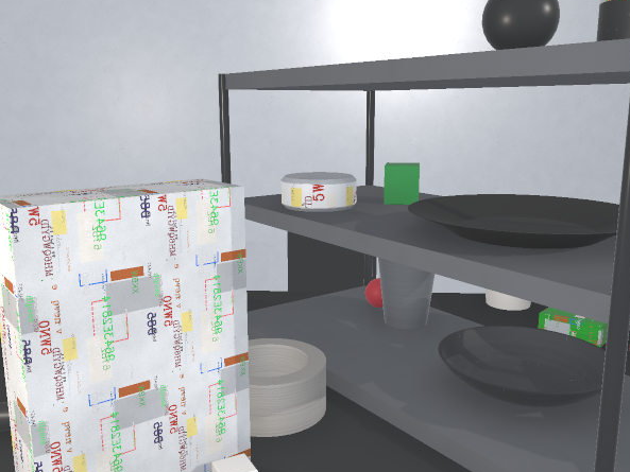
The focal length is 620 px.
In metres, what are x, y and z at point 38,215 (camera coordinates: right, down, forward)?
(-0.162, -0.012, 0.365)

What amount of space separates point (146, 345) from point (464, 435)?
0.876 feet

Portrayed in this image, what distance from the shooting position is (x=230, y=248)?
1.478 feet

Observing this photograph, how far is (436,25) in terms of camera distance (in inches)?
109.48

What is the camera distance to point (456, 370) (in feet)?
1.826

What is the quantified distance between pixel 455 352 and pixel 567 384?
10.6 centimetres

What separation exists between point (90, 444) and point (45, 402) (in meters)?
0.046

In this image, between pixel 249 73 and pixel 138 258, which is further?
pixel 249 73

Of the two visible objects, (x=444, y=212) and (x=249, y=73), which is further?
(x=249, y=73)

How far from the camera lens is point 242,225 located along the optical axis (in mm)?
454

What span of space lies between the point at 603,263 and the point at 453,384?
8.08 inches

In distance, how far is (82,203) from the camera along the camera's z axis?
0.379m

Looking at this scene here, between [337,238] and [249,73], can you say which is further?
[249,73]

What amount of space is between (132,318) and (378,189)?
1.643 ft

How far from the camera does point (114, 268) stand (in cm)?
39.9

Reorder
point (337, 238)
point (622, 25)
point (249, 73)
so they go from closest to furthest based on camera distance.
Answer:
1. point (622, 25)
2. point (337, 238)
3. point (249, 73)

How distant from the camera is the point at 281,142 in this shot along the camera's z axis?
275.3cm

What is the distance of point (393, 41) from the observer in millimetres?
2759

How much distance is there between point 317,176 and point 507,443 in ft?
1.115

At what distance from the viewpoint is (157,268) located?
1.370 feet

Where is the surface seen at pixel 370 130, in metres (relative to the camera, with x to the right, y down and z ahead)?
(0.078, -0.148, 0.877)

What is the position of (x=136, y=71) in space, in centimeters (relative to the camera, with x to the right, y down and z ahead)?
(-74.1, -68.4, 257.7)

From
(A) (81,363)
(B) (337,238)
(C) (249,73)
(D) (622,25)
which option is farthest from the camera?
(C) (249,73)
